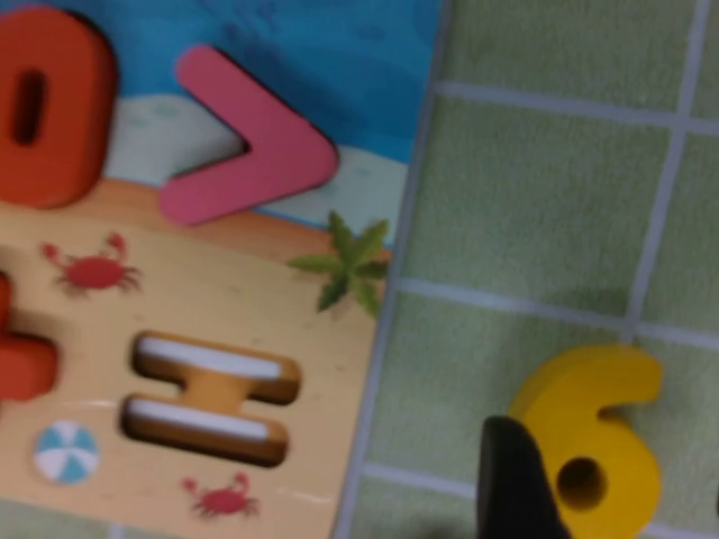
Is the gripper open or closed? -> It looks open, though only part of it is clearly in view.
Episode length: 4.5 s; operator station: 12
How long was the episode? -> The episode was 4.5 seconds long.
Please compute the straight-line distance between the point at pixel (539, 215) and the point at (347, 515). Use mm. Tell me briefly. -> They're about 91 mm apart.
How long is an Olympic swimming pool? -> An Olympic swimming pool is 50 metres long.
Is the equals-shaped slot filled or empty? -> The equals-shaped slot is empty.
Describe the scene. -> A beach-themed puzzle board with crabs, a palm and a beach ball printed on it lies on a greenish tiled surface. Red and pink pieces sit on the board, and one slot shaped like an equals sign is empty. A yellow piece shaped like a six lies off to the right, near a dark gripper finger.
